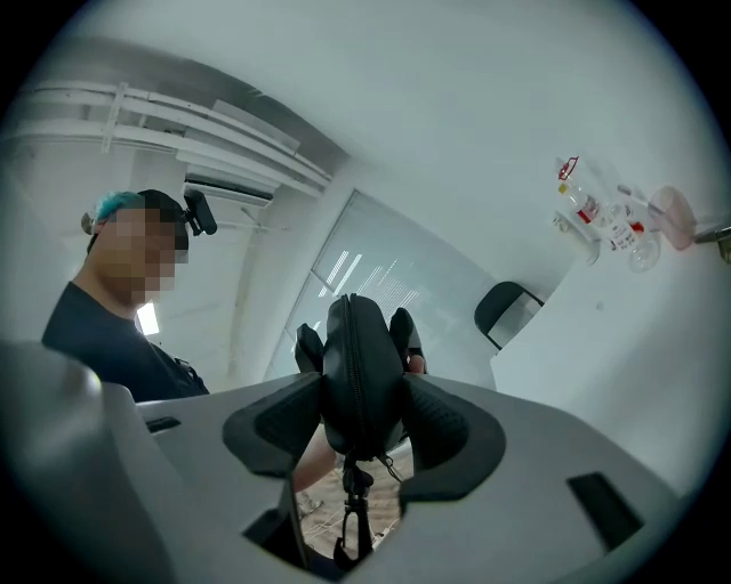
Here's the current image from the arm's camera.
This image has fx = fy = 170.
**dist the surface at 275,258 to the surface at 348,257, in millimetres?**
1309 mm.

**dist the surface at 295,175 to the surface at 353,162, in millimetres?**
657 mm.

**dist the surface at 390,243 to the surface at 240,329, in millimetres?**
3553 mm.

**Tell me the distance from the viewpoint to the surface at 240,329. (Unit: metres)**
3.214 m.

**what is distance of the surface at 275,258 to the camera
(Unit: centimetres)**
243.4 cm.

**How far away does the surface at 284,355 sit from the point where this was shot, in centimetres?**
261.4 cm.

